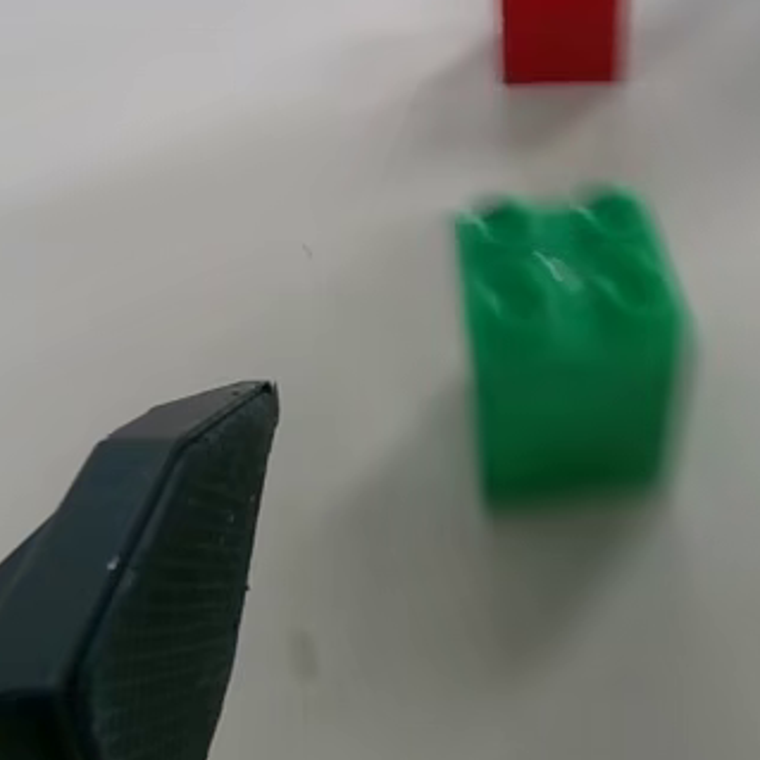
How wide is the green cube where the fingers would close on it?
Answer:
Roughly 2.9 cm.
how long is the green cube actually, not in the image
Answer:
Roughly 4.5 cm.
